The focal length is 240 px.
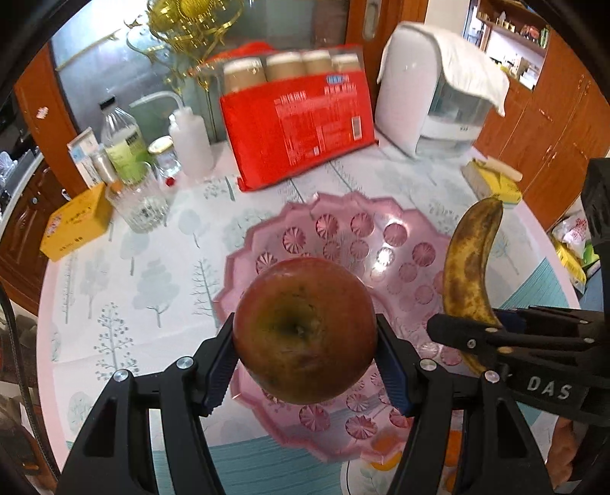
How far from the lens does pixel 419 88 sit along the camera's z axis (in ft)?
0.97

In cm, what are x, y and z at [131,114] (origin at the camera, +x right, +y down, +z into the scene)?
(-30.1, -25.2, 26.8)

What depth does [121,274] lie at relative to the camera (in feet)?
0.89

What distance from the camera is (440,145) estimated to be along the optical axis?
411mm

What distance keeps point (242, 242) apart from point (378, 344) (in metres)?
0.25

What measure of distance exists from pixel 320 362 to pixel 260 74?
338mm

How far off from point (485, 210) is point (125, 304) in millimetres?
408

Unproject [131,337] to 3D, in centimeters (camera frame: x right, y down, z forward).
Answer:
(-22.0, 10.2, 22.8)

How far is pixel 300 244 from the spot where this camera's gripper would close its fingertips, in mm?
143

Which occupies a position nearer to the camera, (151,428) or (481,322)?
(481,322)

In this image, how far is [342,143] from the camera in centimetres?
36.8

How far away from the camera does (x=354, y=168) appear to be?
0.40 metres

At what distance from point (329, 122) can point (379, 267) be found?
0.24 m

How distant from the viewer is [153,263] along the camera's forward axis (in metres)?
0.28

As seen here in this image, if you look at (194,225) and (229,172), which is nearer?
(194,225)

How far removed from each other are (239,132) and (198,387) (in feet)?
0.99

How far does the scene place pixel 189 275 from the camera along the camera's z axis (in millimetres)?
279

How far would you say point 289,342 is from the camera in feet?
0.26

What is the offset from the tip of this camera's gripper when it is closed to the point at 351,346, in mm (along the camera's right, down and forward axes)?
(18, -2, -49)

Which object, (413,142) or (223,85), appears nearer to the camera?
(223,85)

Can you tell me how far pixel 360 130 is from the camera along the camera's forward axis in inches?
14.82

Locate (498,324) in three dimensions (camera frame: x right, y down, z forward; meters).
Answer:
(0.118, 0.040, 0.101)

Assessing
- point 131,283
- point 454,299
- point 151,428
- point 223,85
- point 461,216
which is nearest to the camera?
point 454,299

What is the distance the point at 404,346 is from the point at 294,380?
4.6 cm

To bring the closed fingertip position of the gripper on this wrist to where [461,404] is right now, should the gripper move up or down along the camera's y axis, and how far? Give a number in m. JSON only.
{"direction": "down", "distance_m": 0.016}

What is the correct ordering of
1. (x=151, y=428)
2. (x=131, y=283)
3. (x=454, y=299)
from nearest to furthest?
(x=454, y=299), (x=151, y=428), (x=131, y=283)

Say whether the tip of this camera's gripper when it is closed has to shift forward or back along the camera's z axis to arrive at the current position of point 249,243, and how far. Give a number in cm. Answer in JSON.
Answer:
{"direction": "forward", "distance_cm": 10.0}
